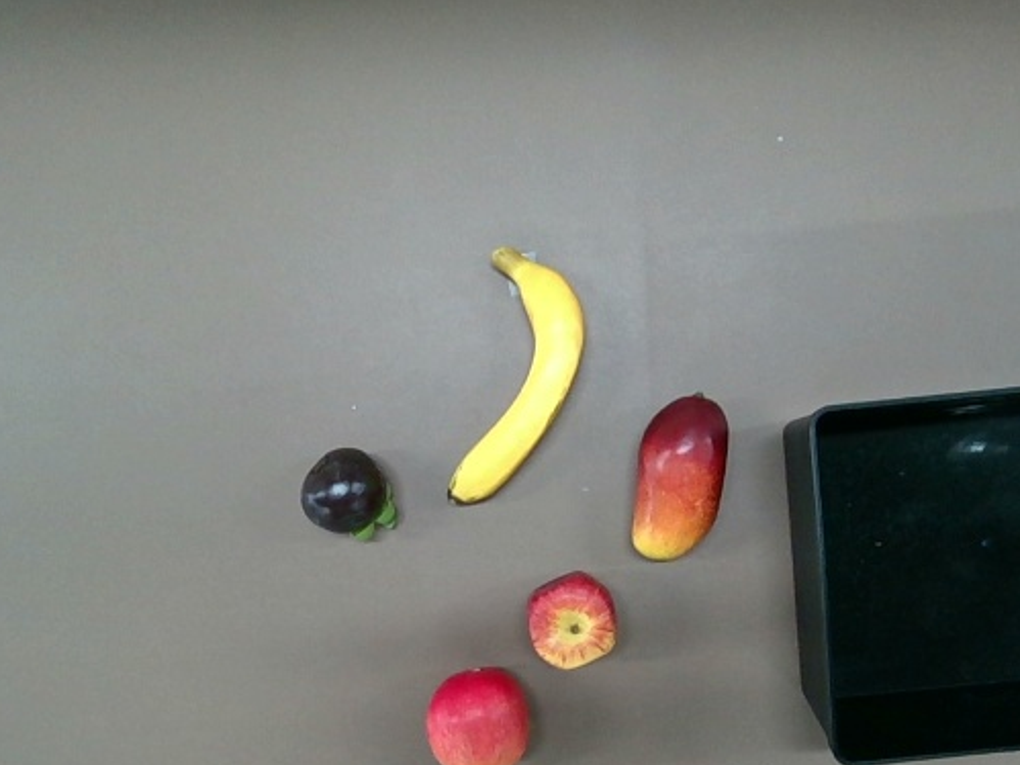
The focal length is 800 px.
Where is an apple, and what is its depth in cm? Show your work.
Location: (573, 620)
Edges: (561, 578), (583, 665)
Span in the image = sqrt((583 - 561)^2 + (665 - 578)^2) = 90 px
Physical span ≈ 6.3 cm
Depth = focal length * physical span / span in the image = 800 * 6.3 / 90 = 56.0 cm
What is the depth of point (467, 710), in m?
0.569
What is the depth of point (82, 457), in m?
0.614
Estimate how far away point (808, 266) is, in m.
0.593
